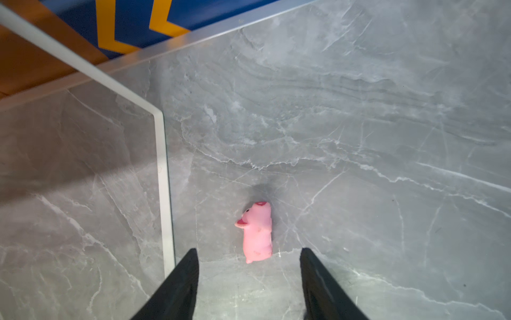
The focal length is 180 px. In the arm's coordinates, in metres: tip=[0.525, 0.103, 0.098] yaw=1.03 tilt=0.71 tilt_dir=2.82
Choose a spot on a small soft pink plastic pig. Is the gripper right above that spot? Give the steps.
Small soft pink plastic pig: at (254, 222)
Where the gripper would land: (259, 235)
Gap right in the picture ~ -0.004 m
Gap up in the picture ~ 0.009 m
Picture right, in the arm's axes = (cos(yaw), sin(yaw)) = (cos(1.03), sin(1.03)) = (0.515, 0.857)
Picture up, in the arm's axes = (-sin(yaw), cos(yaw)) = (-0.857, 0.515)
Move = gap right * picture right + gap up * picture up = -0.004 * (0.515, 0.857) + 0.009 * (-0.857, 0.515) = (-0.010, 0.001) m
Goal = tip + move = (0.525, 0.103) + (-0.010, 0.001) = (0.515, 0.104) m
Length of the move = sqrt((-0.010)**2 + 0.001**2) = 0.010 m
Lined up (within 0.02 m)? 0.010 < 0.02, so yes
